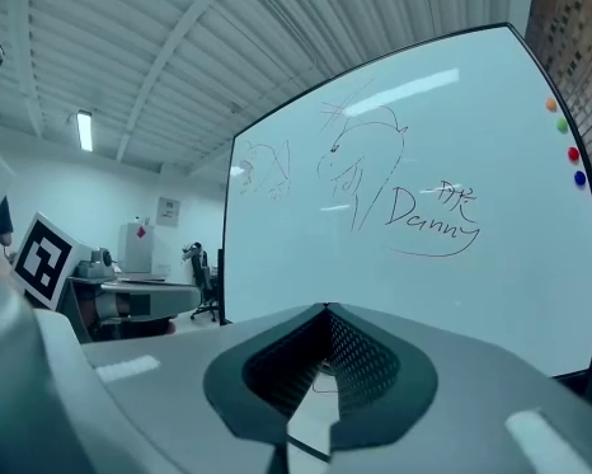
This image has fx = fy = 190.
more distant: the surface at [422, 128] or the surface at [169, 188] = surface at [169, 188]
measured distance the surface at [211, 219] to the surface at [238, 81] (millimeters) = 3187
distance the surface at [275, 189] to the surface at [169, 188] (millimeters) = 4040
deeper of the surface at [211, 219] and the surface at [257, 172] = surface at [211, 219]
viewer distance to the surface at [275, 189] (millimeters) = 668
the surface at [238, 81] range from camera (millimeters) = 1692
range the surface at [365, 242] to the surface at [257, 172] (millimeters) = 525
